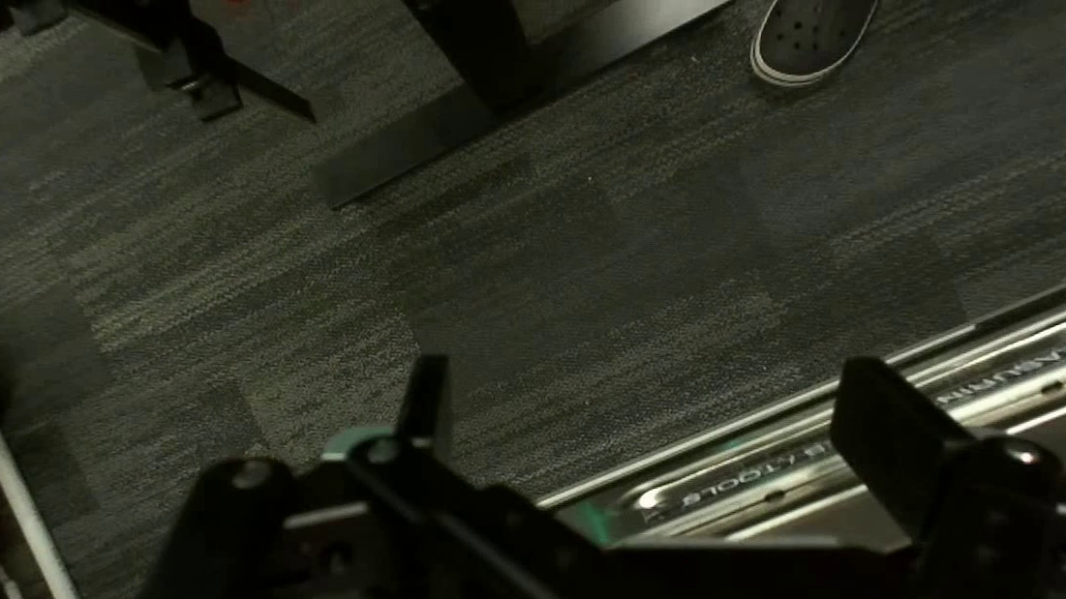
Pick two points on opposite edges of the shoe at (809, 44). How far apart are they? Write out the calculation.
Actual size: about 13.2 cm
Opposite edges: (750, 44), (859, 44)
Apparent size = 859 - 750 = 109 px
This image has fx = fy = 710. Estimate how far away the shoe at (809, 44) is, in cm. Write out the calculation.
Depth = focal length * actual size / apparent size = 710 * 13.2 / 109 = 86.0 cm
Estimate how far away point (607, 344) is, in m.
1.009
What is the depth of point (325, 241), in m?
1.060
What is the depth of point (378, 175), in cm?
102.0
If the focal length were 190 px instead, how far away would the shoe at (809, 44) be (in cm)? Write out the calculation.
Depth = focal length * actual size / apparent size = 190 * 13.2 / 109 = 23.0 cm
